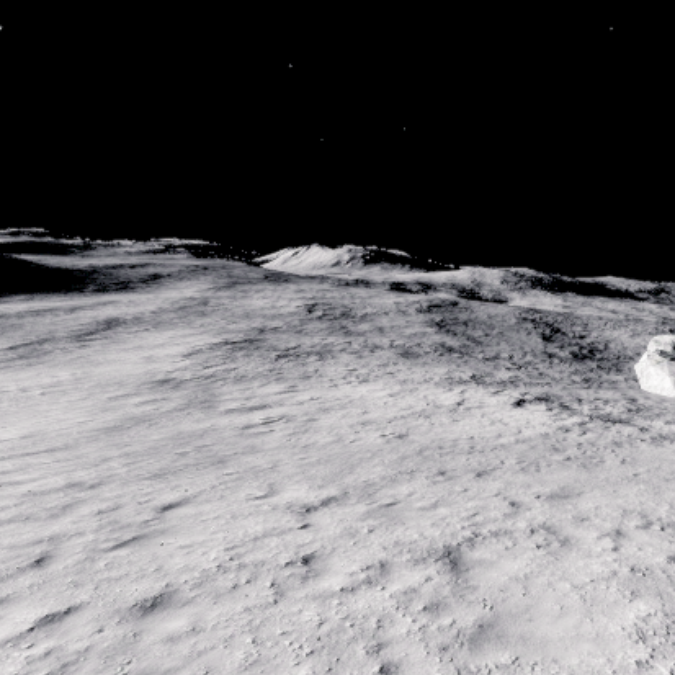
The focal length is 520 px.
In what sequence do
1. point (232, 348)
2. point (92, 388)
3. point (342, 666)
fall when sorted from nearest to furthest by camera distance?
point (342, 666) < point (92, 388) < point (232, 348)

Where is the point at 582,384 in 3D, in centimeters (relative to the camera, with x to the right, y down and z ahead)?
(1915, 353, 4104)

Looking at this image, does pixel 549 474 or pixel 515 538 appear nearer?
pixel 515 538

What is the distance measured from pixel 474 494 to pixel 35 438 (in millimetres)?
16385

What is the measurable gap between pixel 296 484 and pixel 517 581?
590 centimetres

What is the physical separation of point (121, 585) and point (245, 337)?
52.1 metres

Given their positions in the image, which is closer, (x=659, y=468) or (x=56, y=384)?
(x=659, y=468)

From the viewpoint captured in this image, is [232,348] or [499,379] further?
[232,348]

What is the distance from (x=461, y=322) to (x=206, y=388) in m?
52.0

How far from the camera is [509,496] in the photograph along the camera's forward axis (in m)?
11.2

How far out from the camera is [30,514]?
10.9 meters

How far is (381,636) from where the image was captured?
6213 millimetres

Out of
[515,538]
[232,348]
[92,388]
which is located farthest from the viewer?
[232,348]

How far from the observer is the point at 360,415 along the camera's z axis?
2232 cm

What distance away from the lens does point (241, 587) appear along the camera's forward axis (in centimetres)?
747

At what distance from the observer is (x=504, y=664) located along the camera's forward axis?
564 cm

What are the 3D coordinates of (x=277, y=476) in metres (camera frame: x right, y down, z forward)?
(-1.42, 3.25, 13.03)

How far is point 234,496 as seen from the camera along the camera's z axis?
11.5m

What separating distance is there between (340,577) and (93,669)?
3127mm

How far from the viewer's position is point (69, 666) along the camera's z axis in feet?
19.4

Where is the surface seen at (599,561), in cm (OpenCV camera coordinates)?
(381, 320, 795)

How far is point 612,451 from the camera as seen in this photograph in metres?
15.2

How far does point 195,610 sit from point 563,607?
4.48m
